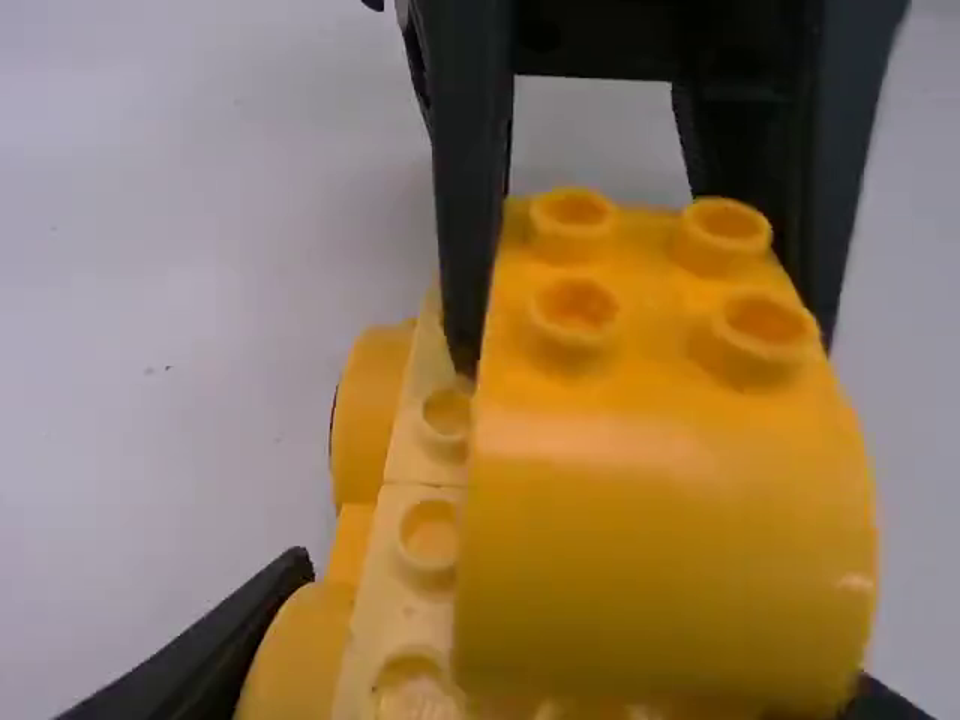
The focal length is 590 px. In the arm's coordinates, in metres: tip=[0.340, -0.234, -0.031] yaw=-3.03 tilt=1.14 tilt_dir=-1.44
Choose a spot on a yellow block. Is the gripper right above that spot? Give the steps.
Yellow block: pixel (671, 533)
Going straight down, the gripper lands at: (495, 578)
Gap right in the image ≈ 0.016 m
Gap up in the image ≈ -0.014 m, ignoring height (the point only appears above the landing spot because of the viewpoint)
Image right, in the arm's axes = (cos(yaw), sin(yaw)) = (cos(-3.03), sin(-3.03)) = (-0.994, -0.111)
Image up, in the arm's axes = (-sin(yaw), cos(yaw)) = (0.111, -0.994)
Move = gap right × image right + gap up × image up = 0.016 × (-0.994, -0.111) + (-0.014) × (0.111, -0.994) = (-0.017, 0.012) m
New position = tip + move = (0.340, -0.234) + (-0.017, 0.012) = (0.323, -0.222) m
Distance to move = √((-0.017)² + 0.012²) = 0.021 m
Lined up (within 0.02 m)? 0.021 ≥ 0.02, so no
